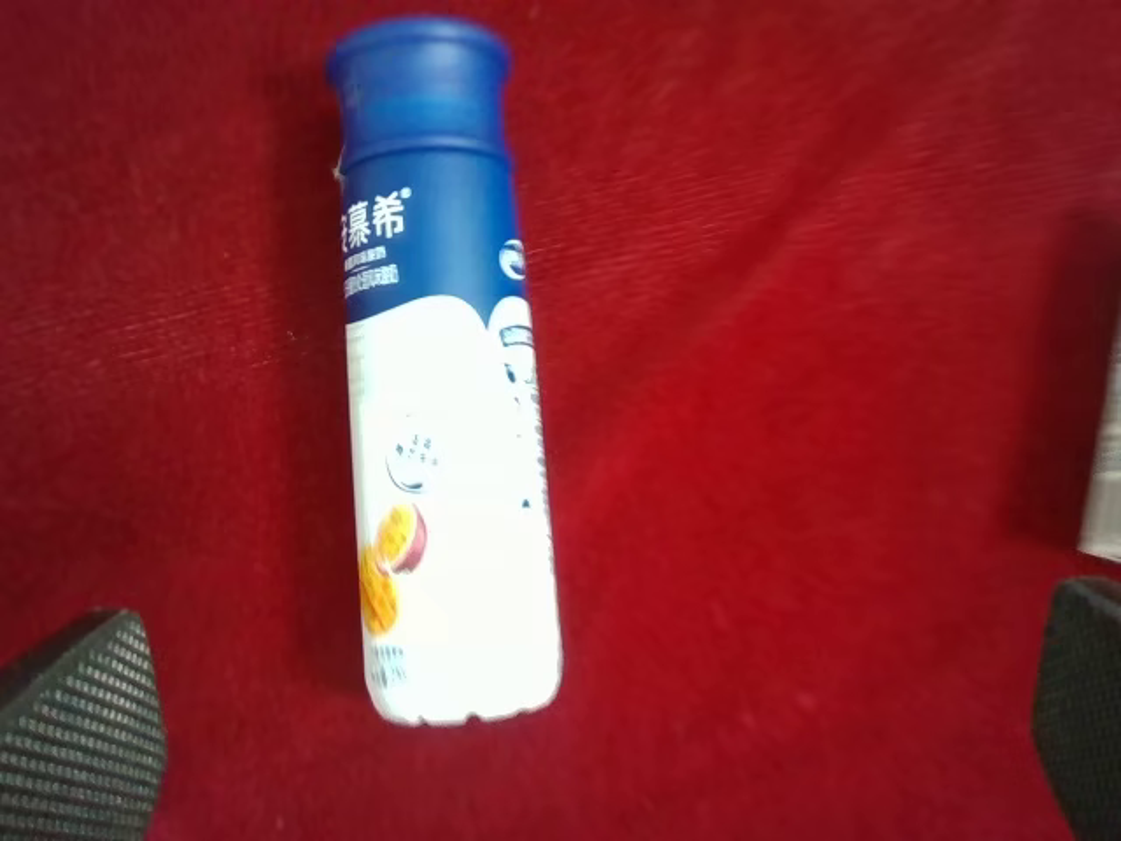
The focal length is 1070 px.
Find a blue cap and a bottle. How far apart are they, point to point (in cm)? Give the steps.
Blue cap: at (417, 79), depth ≈ 27.3 cm
Bottle: at (461, 629), depth ≈ 25.7 cm
Difference across the image ≈ 13.8 cm
Depth difference = 27.3 − 25.7 = 1.6 cm
Distance = √(difference across the image² + depth difference²) = √(13.8² + 1.6²) = 13.9 cm
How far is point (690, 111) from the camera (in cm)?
32.6
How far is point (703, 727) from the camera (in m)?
0.31
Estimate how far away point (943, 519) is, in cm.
32.2
